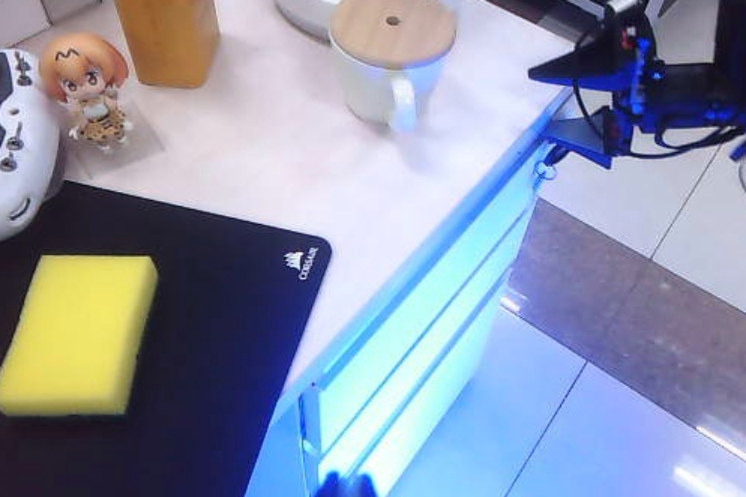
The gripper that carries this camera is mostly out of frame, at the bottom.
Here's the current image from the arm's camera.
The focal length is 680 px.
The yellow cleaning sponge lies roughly 14.3 inches from the fingertips.
